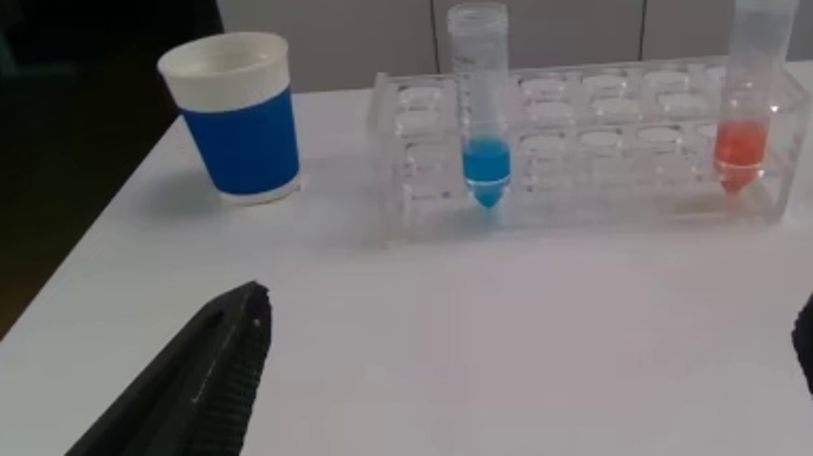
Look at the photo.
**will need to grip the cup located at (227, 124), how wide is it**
Just about 6.3 centimetres.

